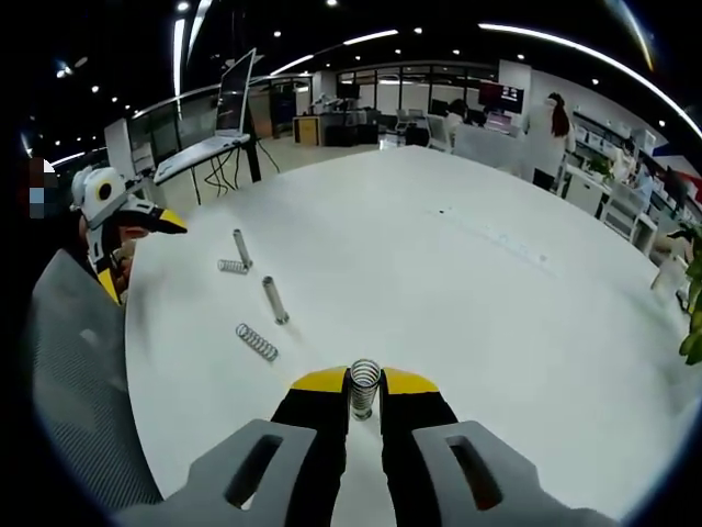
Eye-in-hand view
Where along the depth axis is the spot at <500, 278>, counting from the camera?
28.5 centimeters
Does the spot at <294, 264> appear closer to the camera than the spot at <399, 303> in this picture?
No
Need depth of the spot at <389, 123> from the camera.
496.0 centimeters
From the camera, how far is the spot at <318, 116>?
423.0 centimeters
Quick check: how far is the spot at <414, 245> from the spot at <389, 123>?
587.0 centimeters
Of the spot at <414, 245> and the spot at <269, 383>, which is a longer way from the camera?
The spot at <414, 245>
